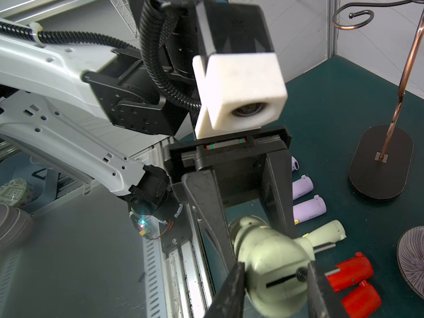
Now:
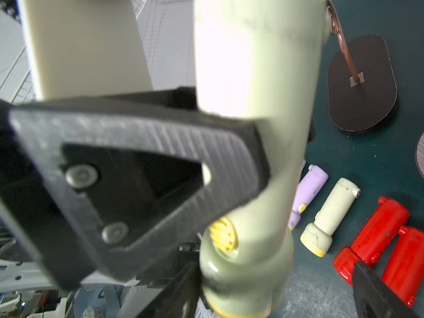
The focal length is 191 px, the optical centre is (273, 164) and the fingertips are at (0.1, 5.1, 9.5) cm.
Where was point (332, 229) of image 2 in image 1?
[311, 252]
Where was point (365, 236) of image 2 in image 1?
[335, 272]
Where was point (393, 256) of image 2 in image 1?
[349, 297]
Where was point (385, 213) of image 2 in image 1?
[357, 264]
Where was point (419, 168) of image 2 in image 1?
[397, 250]
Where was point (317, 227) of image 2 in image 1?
[300, 244]
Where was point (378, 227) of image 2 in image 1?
[348, 272]
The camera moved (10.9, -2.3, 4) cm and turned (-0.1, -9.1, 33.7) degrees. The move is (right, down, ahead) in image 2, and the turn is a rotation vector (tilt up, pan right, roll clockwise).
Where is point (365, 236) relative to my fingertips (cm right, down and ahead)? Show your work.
Same point in image 1: (335, 272)
Lens distortion: small, but non-square pixels can throw off triangulation
Estimated depth ≈ 26.3 cm
Right of the camera ≈ 12.7 cm
Down from the camera ≈ 9.3 cm
Offset = (right, down, depth) - fingertips = (12.7, 9.3, 26.3) - (0.1, 5.1, 9.5) = (12.6, 4.2, 16.8) cm
Between the fingers? no
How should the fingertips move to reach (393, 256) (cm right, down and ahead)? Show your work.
Same point in image 1: (349, 297)
Lens distortion: small, but non-square pixels can throw off triangulation
Estimated depth ≈ 24.0 cm
Right of the camera ≈ 15.2 cm
Down from the camera ≈ 10.9 cm
Offset = (right, down, depth) - fingertips = (15.2, 10.9, 24.0) - (0.1, 5.1, 9.5) = (15.1, 5.8, 14.5) cm
Between the fingers? no
